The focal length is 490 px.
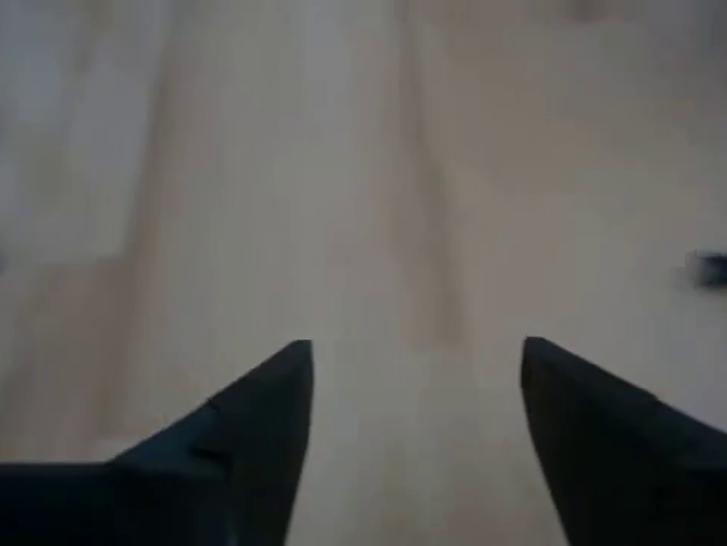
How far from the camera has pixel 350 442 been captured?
156 millimetres

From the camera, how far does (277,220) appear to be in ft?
0.666

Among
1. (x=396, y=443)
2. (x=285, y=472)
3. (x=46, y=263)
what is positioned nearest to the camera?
(x=285, y=472)

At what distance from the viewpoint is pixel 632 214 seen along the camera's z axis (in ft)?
0.561

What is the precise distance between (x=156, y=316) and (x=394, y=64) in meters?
0.154

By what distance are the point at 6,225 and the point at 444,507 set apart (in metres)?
0.238

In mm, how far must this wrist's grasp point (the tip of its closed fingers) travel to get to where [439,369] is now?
55

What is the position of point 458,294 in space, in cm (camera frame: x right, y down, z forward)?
(3.3, 0.8, 17.1)

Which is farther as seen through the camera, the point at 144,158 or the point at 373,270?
the point at 144,158

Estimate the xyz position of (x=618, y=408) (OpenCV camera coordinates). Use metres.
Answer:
(0.037, 0.020, 0.071)

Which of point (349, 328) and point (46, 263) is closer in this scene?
point (349, 328)

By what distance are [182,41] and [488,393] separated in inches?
9.83

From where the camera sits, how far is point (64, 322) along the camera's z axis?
0.203m

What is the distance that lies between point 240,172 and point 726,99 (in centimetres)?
19.5

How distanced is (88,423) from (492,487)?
14.3cm

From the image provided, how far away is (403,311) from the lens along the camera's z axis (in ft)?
0.567

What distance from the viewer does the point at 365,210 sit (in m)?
0.196

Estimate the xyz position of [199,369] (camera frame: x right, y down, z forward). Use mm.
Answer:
(-60, 35, 179)

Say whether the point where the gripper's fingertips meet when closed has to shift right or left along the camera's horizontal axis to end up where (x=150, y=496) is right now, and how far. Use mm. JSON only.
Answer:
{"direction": "left", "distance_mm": 28}

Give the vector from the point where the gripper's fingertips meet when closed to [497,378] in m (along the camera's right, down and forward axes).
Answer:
(0.032, 0.014, 0.047)

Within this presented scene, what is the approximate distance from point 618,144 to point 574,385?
13.9 centimetres

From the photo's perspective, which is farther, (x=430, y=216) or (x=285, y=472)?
(x=430, y=216)

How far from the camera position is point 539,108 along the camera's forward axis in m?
0.200

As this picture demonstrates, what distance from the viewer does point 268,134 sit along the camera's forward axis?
0.744 feet

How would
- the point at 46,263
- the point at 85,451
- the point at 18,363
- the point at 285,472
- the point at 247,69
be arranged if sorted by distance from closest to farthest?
the point at 285,472, the point at 85,451, the point at 18,363, the point at 46,263, the point at 247,69

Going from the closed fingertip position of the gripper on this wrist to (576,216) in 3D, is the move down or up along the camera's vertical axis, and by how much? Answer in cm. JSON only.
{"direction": "up", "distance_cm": 3.9}

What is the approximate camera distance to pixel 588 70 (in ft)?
0.669
